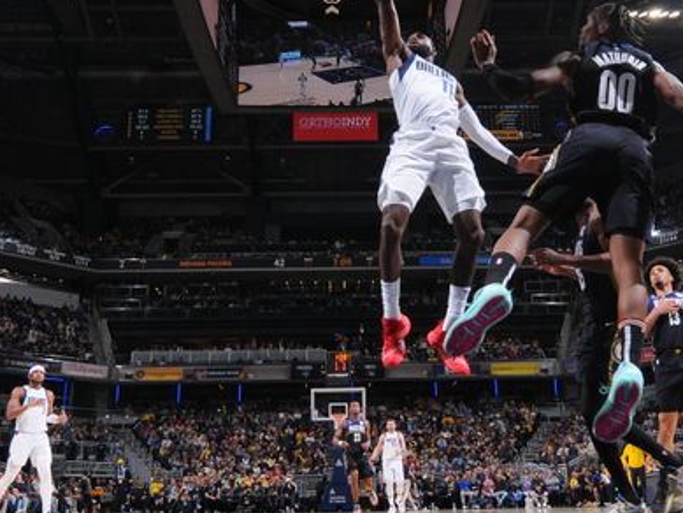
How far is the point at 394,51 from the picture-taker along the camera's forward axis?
5.41 meters

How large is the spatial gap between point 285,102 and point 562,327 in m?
18.7

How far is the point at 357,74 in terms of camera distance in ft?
73.2

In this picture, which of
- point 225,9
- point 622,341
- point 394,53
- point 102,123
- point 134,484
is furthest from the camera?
point 102,123

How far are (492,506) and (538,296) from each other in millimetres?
14434

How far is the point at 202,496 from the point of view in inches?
952

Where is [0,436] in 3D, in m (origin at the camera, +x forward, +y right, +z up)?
(29.53, -11.29, -5.94)

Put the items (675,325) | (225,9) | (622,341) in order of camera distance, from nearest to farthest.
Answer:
1. (622,341)
2. (675,325)
3. (225,9)

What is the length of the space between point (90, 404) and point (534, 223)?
33.9m

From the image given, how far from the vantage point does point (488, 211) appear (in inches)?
1546

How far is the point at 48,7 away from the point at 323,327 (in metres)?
16.7

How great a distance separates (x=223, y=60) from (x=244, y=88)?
1.63 metres

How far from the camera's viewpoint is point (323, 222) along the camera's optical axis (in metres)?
39.3

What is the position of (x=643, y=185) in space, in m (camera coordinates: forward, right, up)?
(4.13, 1.45, 0.34)

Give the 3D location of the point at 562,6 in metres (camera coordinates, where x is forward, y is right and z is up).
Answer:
(25.21, 6.54, 7.39)

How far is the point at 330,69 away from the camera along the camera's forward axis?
2233 cm

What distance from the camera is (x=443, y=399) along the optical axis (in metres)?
36.0

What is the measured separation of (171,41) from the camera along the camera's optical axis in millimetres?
29136

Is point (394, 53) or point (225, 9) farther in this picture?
point (225, 9)

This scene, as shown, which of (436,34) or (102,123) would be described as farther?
(102,123)

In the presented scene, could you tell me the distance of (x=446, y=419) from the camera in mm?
33213

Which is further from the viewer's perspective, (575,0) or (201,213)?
(201,213)

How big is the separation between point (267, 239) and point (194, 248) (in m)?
3.23
